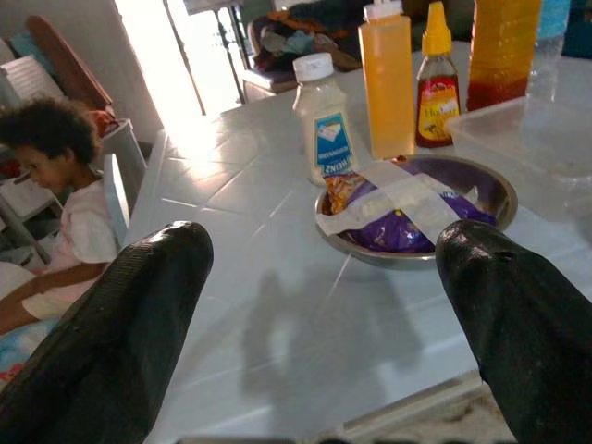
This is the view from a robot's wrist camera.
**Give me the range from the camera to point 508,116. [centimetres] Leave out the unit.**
40.4

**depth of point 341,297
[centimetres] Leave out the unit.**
28.9

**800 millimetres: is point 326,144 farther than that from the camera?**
Nope

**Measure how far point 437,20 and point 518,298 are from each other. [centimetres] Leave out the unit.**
42.5

